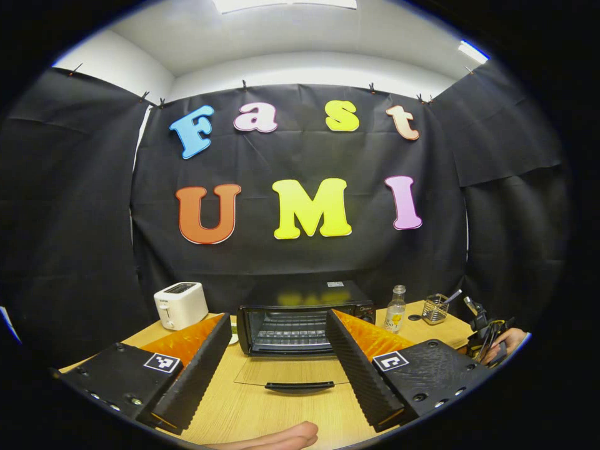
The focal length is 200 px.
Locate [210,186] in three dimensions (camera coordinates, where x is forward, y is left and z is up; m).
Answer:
(0.841, 0.410, 0.205)

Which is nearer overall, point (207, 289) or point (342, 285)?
point (342, 285)

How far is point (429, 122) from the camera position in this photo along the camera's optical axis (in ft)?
2.89

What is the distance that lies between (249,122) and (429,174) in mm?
1005

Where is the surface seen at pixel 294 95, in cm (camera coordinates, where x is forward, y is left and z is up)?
(90.7, 0.9, 83.3)

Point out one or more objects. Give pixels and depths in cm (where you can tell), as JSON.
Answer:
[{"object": "toaster oven", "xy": [294, 315]}, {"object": "white toaster", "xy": [180, 304], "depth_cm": 52.7}]

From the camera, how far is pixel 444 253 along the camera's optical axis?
2.819ft

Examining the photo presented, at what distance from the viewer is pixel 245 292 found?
81.4cm

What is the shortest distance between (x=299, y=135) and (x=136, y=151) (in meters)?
0.90

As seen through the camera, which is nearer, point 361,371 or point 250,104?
point 361,371

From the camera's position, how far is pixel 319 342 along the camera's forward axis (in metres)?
0.48

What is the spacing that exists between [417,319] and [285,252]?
63.9 cm

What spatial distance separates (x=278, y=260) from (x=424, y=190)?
838mm

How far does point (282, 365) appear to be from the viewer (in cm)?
40.7

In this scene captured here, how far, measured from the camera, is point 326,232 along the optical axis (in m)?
0.86

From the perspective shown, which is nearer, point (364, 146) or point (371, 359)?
point (371, 359)

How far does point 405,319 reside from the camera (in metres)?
0.60

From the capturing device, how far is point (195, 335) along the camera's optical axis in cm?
9.2
